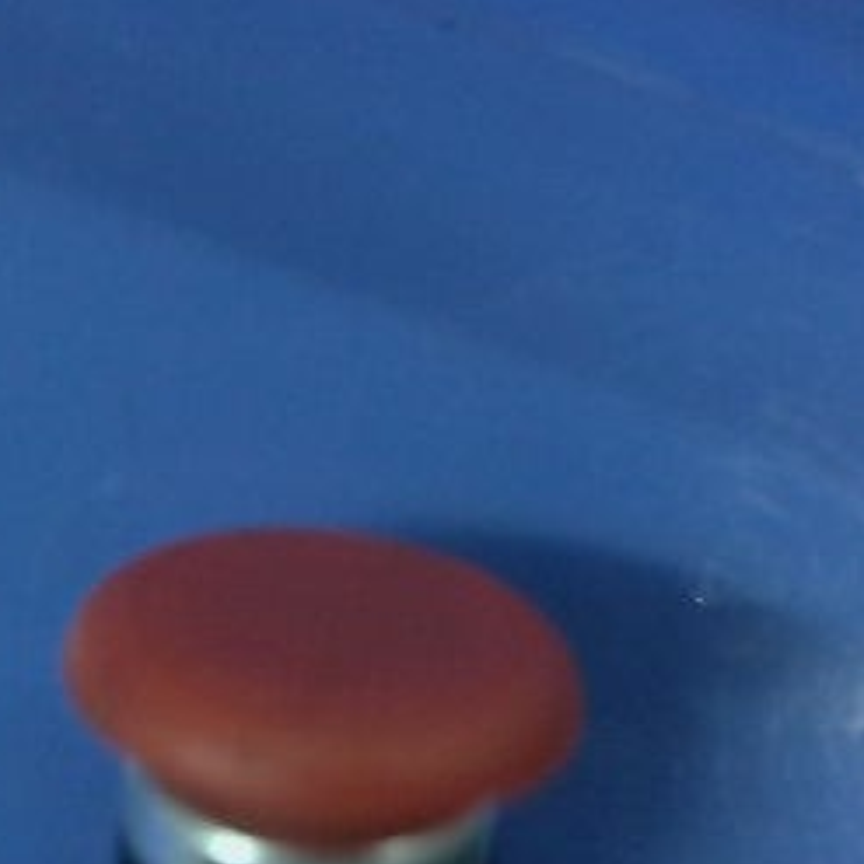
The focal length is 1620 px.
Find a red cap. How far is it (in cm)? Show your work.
Pixel: (313, 687)
Edges: (71, 687), (578, 687)
Span in the image = 578 - 71 = 507 px
Real span ≈ 3.7 cm
Depth = focal length · real span / span in the image = 1620 · 3.7 / 507 = 11.8 cm
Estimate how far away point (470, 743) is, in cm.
11.2
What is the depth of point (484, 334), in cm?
15.2
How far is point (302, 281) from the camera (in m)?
0.151
